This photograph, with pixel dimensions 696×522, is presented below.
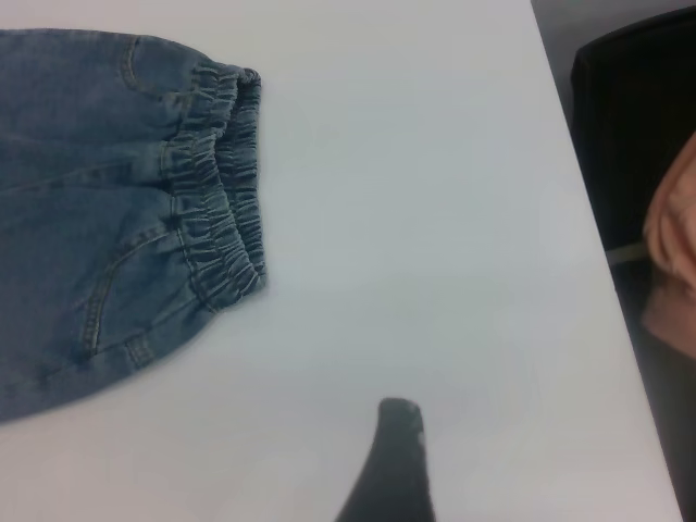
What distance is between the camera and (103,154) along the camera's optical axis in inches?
20.83

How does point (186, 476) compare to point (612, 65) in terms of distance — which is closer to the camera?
point (186, 476)

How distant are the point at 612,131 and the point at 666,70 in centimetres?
8.6

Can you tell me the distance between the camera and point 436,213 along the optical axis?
1.617 ft

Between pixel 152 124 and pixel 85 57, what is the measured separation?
118 millimetres

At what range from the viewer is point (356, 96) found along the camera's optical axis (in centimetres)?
56.2

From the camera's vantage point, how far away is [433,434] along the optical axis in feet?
1.324

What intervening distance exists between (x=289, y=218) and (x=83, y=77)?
24.5cm

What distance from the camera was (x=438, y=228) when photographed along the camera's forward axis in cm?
48.6

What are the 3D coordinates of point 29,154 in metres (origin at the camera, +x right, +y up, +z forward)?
(-0.249, 0.089, 0.533)

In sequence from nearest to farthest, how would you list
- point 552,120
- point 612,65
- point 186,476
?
1. point 186,476
2. point 552,120
3. point 612,65

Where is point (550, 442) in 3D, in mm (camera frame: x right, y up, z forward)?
(125, -105, 398)

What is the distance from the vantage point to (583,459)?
1.286 ft

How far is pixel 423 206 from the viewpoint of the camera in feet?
1.631

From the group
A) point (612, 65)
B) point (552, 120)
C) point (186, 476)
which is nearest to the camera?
point (186, 476)

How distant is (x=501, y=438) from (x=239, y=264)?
21.0 cm

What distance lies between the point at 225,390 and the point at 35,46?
1.309 ft

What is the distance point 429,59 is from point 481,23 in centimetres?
6.7

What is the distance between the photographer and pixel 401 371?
0.426 metres

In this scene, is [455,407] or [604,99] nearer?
[455,407]

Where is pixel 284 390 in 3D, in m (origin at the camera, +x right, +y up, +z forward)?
(-0.037, -0.079, 0.422)

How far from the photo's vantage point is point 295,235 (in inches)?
19.20

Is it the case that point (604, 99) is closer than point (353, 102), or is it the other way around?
point (353, 102)
